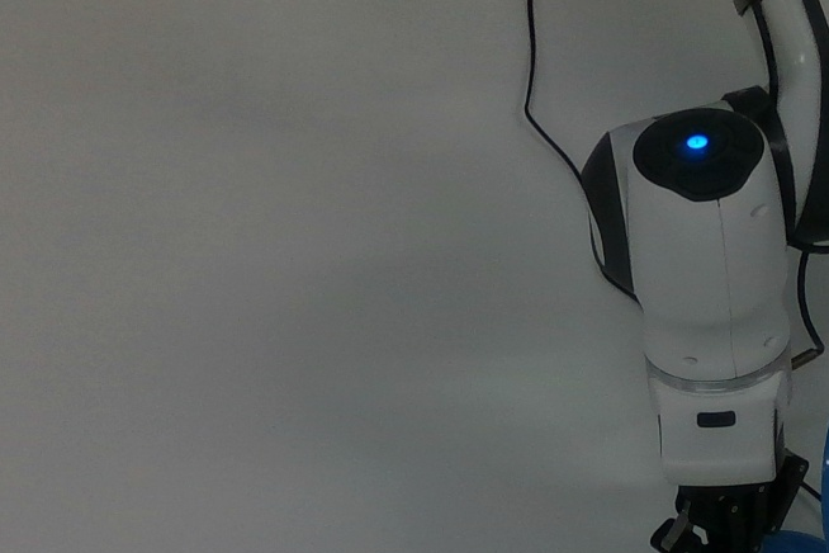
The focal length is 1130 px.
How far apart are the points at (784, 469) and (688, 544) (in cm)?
9.1
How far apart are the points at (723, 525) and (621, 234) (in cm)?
21.9
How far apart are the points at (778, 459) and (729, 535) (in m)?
0.069
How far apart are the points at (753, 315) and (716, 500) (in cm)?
16.2
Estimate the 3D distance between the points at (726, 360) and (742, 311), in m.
0.035
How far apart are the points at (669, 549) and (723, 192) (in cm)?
26.2
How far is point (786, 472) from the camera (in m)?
0.783
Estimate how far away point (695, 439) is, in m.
0.641
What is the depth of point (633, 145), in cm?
61.1
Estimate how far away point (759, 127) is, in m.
0.670
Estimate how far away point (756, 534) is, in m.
0.785
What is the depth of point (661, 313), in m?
0.631
